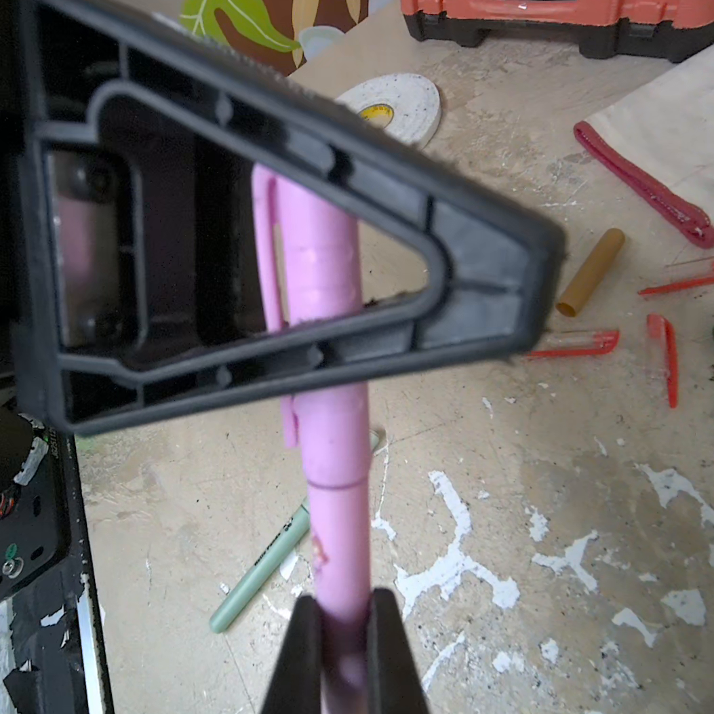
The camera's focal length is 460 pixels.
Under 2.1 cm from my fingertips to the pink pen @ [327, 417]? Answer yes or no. No.
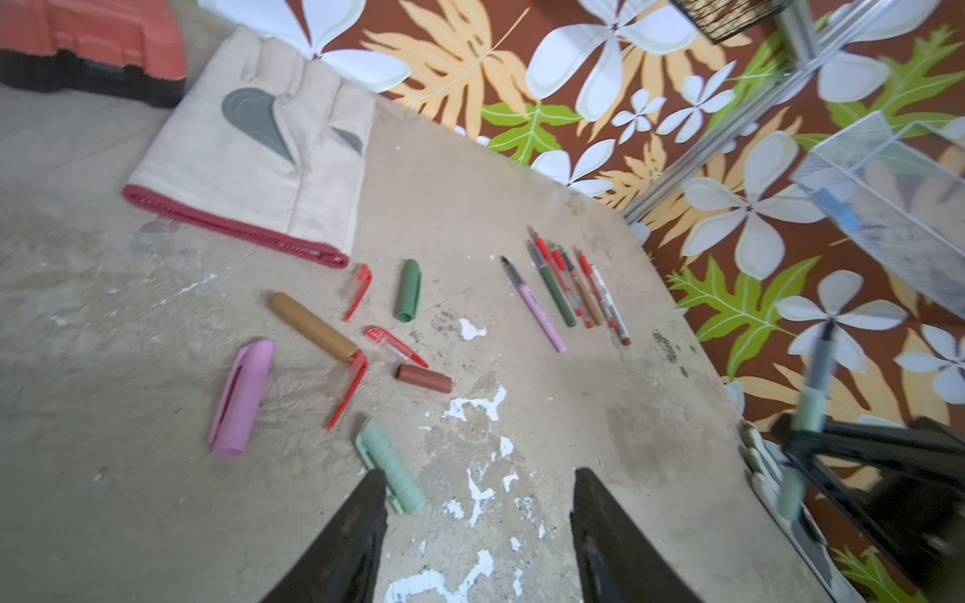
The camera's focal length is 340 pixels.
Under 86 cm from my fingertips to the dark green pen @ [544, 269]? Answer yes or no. Yes.
